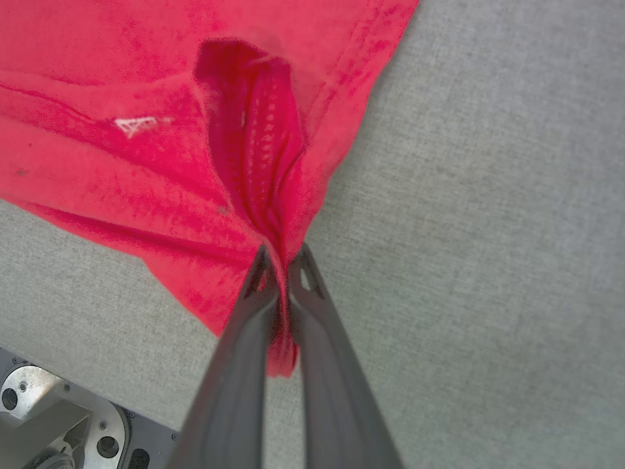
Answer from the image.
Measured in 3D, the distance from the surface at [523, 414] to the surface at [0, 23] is 31 cm.
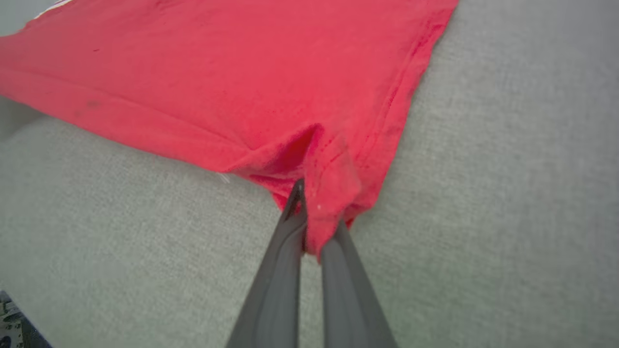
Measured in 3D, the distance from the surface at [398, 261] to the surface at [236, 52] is 20 cm.
